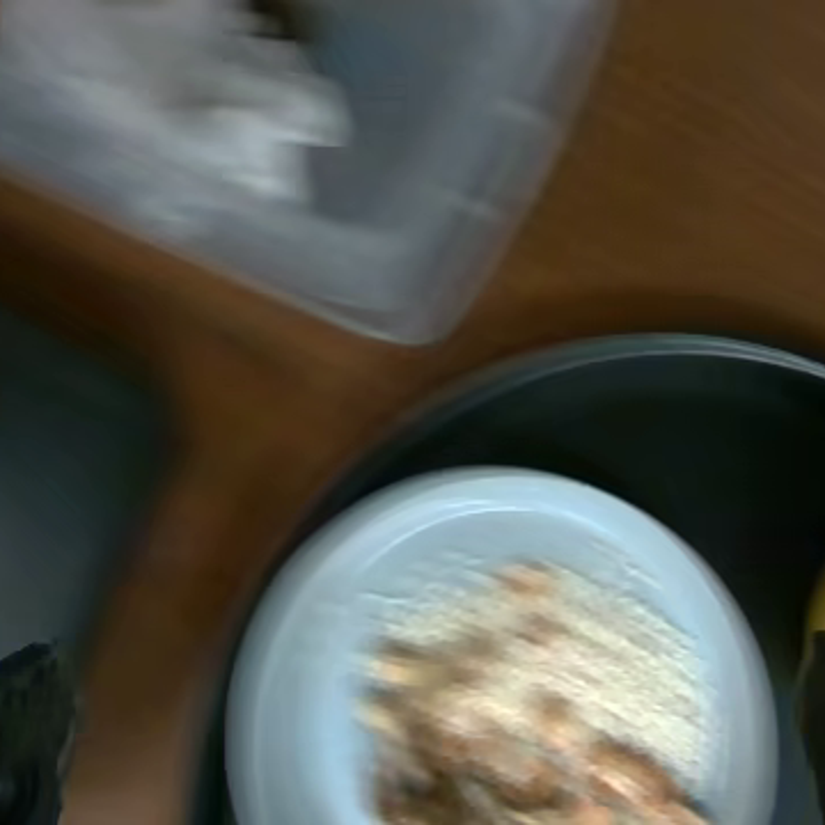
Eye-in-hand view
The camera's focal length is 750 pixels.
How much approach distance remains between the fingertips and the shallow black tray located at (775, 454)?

Around 19.2 centimetres to go.

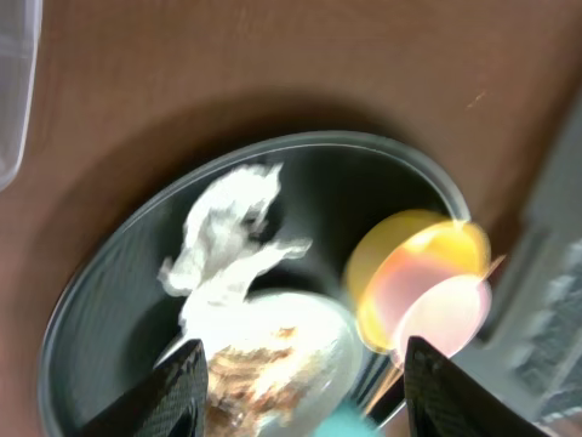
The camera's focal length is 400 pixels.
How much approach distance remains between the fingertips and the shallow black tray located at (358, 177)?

Around 20.5 centimetres to go.

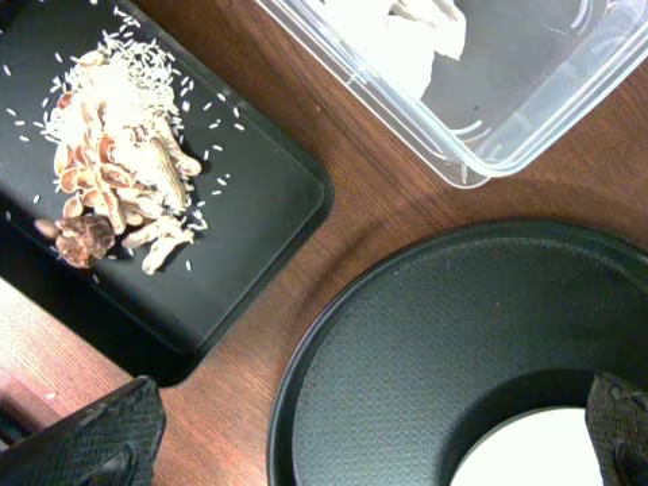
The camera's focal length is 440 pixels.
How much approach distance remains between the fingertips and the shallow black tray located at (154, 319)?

Around 19.3 centimetres to go.

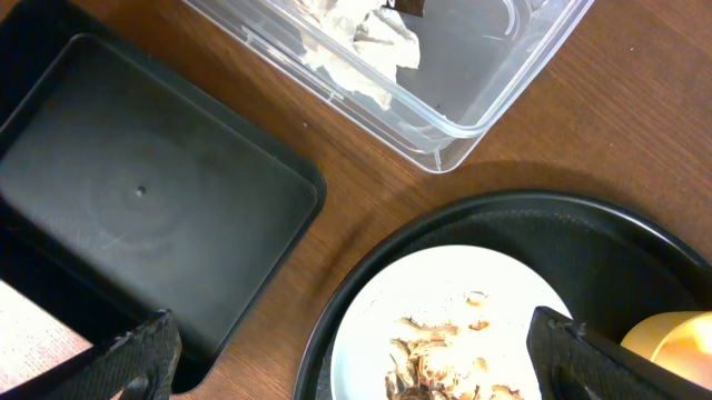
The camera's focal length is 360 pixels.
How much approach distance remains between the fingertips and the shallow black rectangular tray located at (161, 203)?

Around 19.1 centimetres to go.

